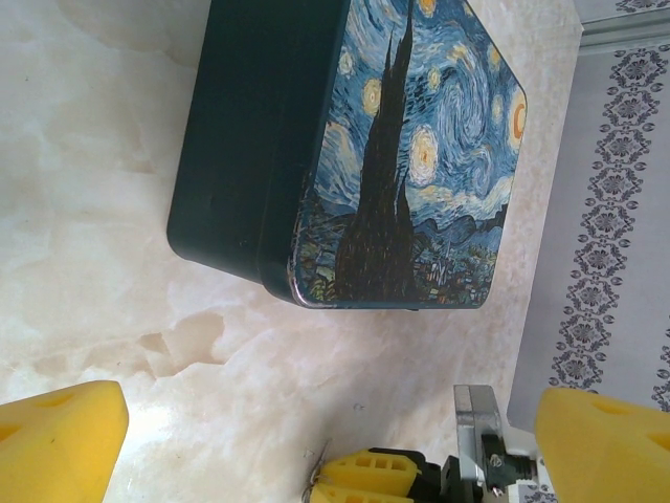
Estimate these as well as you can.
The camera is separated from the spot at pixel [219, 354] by 195 mm.
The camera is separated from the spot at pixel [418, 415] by 383 mm.
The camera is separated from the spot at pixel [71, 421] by 76 mm.
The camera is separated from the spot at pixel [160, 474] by 181 mm.
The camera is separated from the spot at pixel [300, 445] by 254 mm.
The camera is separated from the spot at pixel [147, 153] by 154 mm.
